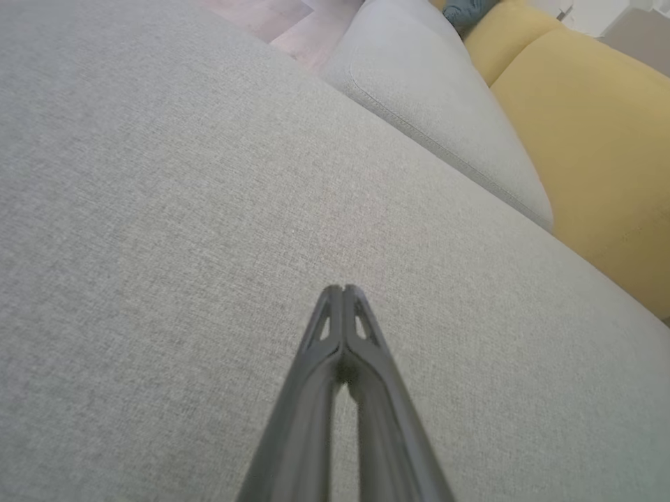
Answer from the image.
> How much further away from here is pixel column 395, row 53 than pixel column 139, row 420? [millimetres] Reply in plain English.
Estimated 615 millimeters.
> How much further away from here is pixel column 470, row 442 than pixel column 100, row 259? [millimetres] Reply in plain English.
Estimated 35 millimeters.
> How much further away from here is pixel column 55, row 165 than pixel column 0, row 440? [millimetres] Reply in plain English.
Estimated 58 millimeters.
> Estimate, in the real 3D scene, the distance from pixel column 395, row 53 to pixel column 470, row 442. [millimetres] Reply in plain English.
About 771 millimeters.
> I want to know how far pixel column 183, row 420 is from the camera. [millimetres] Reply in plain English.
129 millimeters or so.
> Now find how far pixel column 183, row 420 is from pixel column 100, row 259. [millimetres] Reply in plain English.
They're about 78 millimeters apart.
